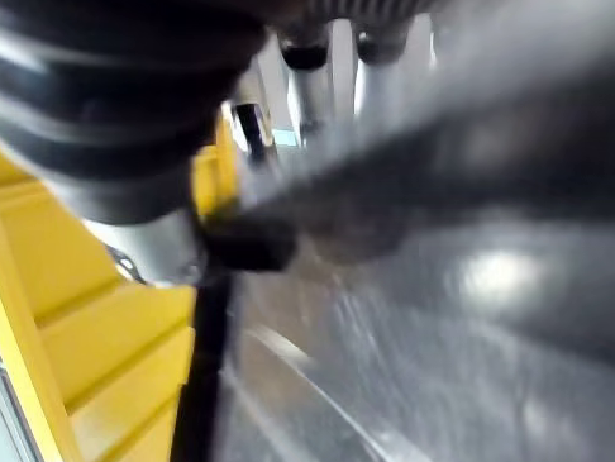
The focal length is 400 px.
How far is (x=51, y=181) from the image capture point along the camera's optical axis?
0.07m

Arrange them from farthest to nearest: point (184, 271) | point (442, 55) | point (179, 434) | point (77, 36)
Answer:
point (442, 55) → point (179, 434) → point (184, 271) → point (77, 36)

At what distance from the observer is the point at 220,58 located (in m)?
0.06

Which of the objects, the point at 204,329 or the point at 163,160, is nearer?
the point at 163,160

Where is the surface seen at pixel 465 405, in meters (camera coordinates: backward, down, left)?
(-0.153, 0.069, -0.062)

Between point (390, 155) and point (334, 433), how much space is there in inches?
5.61

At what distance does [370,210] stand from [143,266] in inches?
3.98

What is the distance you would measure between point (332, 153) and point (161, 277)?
0.06 m

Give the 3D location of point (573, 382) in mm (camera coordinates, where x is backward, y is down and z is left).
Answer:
(-128, 50, -88)

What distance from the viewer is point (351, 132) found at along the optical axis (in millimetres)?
113

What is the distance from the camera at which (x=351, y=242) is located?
171 millimetres

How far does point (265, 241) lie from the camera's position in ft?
0.44

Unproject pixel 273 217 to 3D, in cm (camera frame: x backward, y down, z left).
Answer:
(-14.3, -0.5, 1.2)

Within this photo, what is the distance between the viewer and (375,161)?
4.45 inches

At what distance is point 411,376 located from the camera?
0.542 ft

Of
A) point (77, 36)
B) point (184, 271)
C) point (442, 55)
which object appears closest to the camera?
point (77, 36)

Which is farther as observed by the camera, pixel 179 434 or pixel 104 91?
pixel 179 434

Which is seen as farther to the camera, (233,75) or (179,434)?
(179,434)

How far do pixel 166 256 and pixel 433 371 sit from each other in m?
0.12

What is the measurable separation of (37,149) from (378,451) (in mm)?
173

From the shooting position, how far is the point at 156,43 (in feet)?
0.17

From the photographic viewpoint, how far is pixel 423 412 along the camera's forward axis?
0.16 meters

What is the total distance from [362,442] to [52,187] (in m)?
0.17
